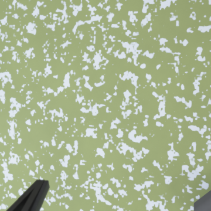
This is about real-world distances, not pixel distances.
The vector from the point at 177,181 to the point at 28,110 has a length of 18.3 cm.
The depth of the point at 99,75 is 26.3 cm.
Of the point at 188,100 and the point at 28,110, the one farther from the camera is the point at 28,110.
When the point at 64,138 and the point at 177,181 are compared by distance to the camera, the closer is the point at 177,181.
